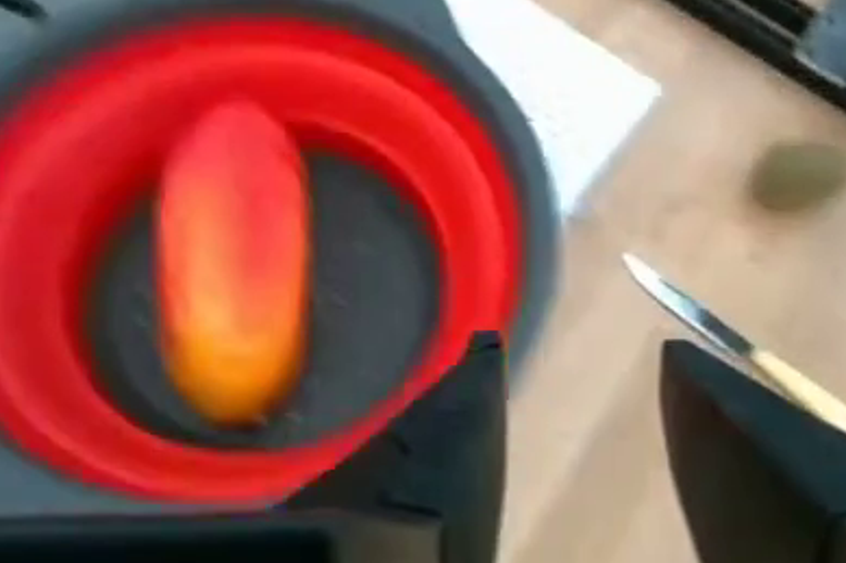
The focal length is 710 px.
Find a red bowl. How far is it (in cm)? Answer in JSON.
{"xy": [61, 168], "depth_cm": 25.2}
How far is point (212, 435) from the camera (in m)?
0.260
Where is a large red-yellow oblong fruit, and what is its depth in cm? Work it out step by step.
Position in the image: (235, 198)
Endpoints: (232, 105), (232, 422)
Size in pixels = 422 - 105 = 317 px
True size ≈ 11.7 cm
Depth = focal length × true size / size in pixels = 710 × 11.7 / 317 = 26.2 cm
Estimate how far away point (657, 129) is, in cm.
56.5
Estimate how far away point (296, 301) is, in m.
0.249
